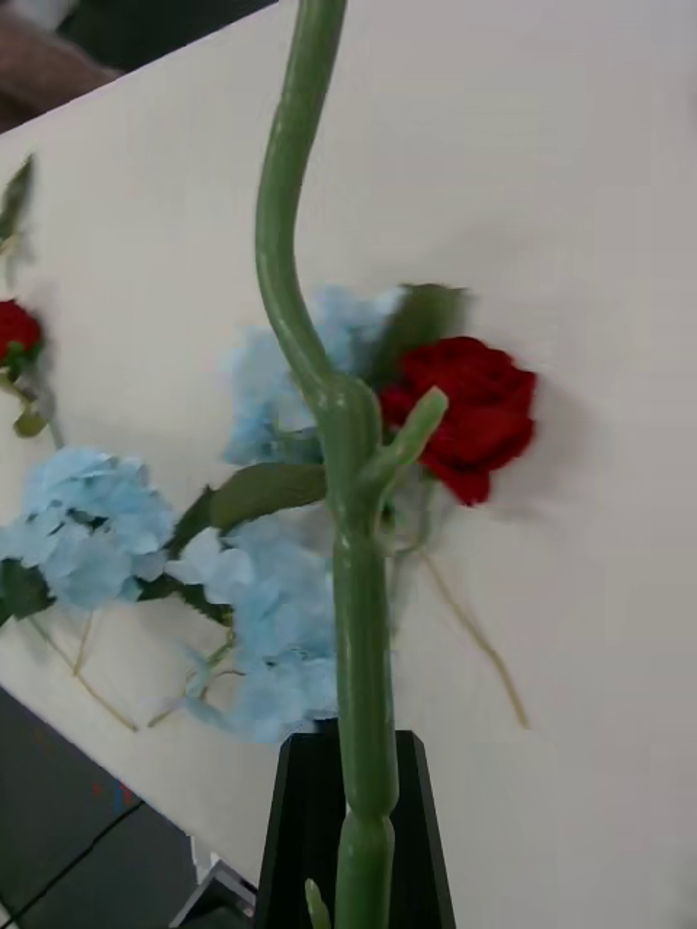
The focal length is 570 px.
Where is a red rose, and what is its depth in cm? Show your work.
Location: (487, 414)
Opposite edges: (401, 364), (519, 454)
Apparent span = √((519 - 401)² + (454 - 364)²) = 148 px
True span ≈ 8.1 cm
Distance from the camera = focal length · true span / apparent span = 570 · 8.1 / 148 = 31.2 cm
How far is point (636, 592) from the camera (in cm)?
30.3
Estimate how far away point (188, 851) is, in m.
1.772
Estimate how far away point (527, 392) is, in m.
0.292
